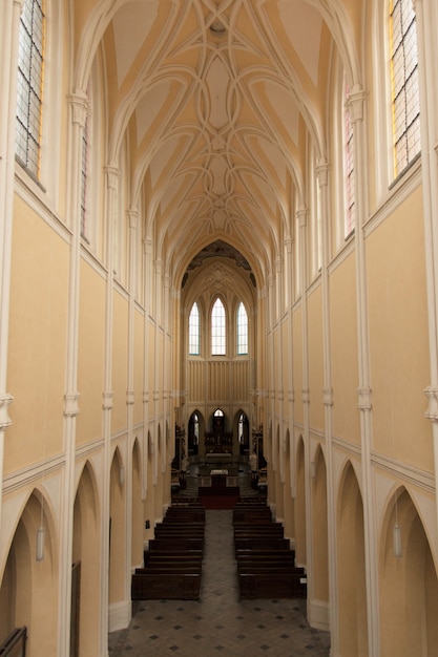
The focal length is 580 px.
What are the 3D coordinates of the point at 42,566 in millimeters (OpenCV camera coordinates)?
(-3008, 4056, 9945)

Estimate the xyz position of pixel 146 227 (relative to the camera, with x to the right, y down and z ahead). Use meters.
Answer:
(-2.80, -3.92, 22.56)

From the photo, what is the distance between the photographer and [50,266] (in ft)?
32.6

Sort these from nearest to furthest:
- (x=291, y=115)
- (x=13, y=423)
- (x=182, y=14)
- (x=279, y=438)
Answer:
(x=13, y=423)
(x=182, y=14)
(x=291, y=115)
(x=279, y=438)

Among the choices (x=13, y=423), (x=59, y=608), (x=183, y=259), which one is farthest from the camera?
(x=183, y=259)

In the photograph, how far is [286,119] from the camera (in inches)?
755

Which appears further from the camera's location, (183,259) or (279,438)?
(183,259)

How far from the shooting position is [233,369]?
49.0 metres

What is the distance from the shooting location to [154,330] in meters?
25.1

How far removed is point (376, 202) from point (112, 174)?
23.9 feet

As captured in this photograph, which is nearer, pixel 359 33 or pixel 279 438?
pixel 359 33

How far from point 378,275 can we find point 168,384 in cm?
2150

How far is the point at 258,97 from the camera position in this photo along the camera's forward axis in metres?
19.1

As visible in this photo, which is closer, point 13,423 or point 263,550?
point 13,423

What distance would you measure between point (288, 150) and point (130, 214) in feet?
18.8

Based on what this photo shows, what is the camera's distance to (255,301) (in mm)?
43594

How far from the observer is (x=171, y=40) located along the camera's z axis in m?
15.6

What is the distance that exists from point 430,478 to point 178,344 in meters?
30.8

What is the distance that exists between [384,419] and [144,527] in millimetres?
15511

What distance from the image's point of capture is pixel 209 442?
47.3 meters

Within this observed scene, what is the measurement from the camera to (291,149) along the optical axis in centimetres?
1955

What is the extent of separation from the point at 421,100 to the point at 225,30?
34.2ft

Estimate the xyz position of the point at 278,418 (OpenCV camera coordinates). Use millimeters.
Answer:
(2699, 4048, 26297)
